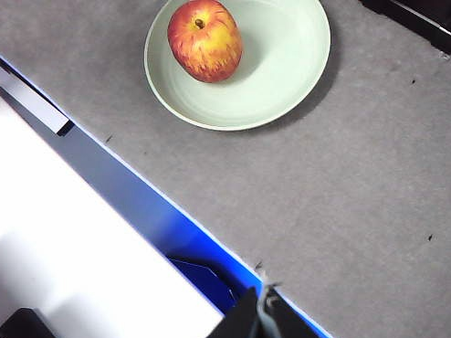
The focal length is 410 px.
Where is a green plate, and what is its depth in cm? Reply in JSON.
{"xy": [285, 32], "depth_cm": 45.7}
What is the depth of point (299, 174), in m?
0.42
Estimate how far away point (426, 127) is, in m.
0.41
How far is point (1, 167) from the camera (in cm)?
45.2
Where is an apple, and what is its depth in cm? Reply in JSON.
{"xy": [204, 32], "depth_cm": 39.1}
